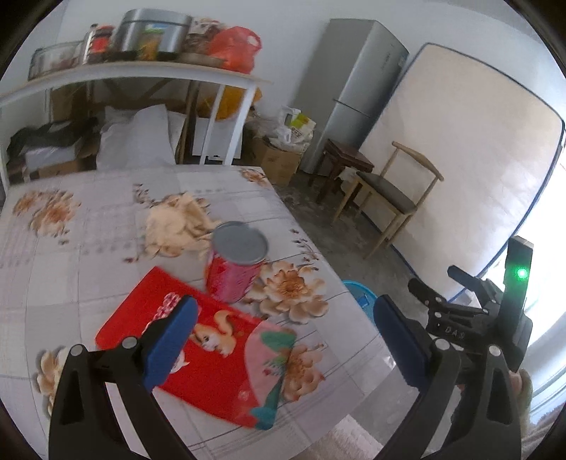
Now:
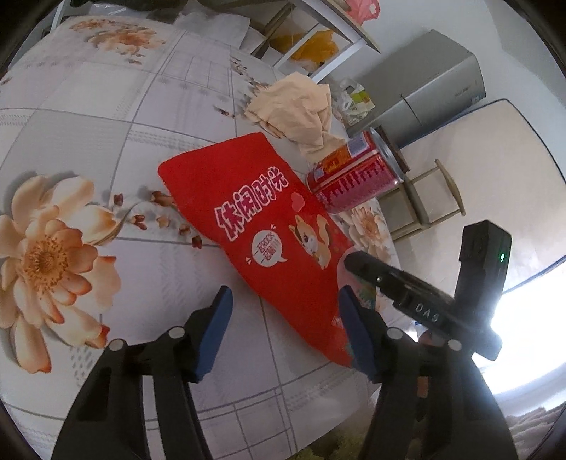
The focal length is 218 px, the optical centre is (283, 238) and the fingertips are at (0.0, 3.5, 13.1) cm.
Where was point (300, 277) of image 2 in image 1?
[204, 370]
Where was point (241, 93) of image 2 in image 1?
[142, 228]
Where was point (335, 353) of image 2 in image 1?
[243, 419]
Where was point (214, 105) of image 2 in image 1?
[122, 257]
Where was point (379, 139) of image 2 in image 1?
[221, 243]
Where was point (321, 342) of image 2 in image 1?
[230, 414]
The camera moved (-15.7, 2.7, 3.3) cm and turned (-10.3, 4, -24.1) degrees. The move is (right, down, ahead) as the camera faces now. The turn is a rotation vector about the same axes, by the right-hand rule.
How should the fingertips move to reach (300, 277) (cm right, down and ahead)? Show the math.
Same point in image 1: (204, 370)
Lens distortion: too large to triangulate
Depth ≈ 16.8 cm
Right of the camera = (x - centre x) · depth / focal length = (300 - 283) · 16.8 / 218 = 1.3 cm
Down from the camera = (y - centre y) · depth / focal length = (277 - 238) · 16.8 / 218 = 3.0 cm
Offset = (right, down, depth) - fingertips = (1.3, 3.0, 16.8) - (0.0, 3.5, 13.1) = (1.3, -0.5, 3.7) cm
Would the fingertips close on that exact spot? no
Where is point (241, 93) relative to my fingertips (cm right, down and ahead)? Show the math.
Same point in image 1: (142, 228)
Lens distortion: too large to triangulate
Depth ≈ 23.9 cm
Right of the camera ≈ -5.6 cm
Down from the camera ≈ -19.3 cm
Offset = (right, down, depth) - fingertips = (-5.6, -19.3, 23.9) - (0.0, 3.5, 13.1) = (-5.6, -22.8, 10.8) cm
Would the fingertips close on that exact spot? no
